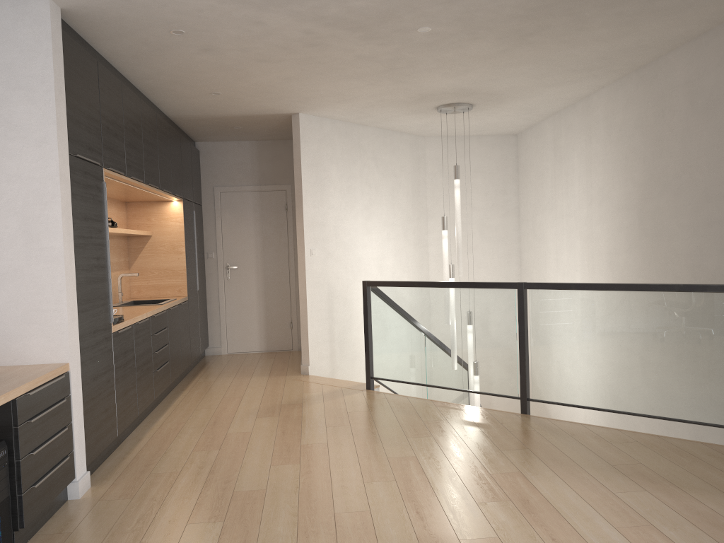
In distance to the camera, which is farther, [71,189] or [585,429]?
[585,429]

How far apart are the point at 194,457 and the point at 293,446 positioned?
25.0 inches

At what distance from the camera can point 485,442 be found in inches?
162

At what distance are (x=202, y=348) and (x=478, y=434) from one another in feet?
13.8

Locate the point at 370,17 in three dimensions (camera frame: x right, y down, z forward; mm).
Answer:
(53, -1535, 3786)

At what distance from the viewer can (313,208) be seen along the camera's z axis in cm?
656

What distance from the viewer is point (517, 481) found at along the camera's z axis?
3.44 metres

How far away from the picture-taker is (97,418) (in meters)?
3.81

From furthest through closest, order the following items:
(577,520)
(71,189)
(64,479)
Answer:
(71,189) → (64,479) → (577,520)

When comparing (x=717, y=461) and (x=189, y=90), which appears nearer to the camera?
(x=717, y=461)

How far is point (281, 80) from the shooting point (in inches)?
202

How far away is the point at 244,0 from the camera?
11.3 feet

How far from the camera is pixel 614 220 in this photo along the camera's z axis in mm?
5711

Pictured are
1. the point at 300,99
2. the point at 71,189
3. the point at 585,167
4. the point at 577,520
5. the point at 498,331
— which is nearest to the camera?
the point at 577,520

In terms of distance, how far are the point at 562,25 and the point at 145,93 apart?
3.43m

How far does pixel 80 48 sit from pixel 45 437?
7.43 ft

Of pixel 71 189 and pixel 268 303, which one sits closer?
pixel 71 189

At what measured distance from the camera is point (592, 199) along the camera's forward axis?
20.1 ft

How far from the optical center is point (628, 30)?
4201mm

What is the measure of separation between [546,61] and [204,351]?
5.30 meters

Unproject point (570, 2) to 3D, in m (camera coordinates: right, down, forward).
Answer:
(1.22, -1.57, 3.67)

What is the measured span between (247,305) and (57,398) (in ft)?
15.7

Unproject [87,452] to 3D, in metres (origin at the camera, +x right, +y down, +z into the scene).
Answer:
(-1.58, 1.04, 3.61)
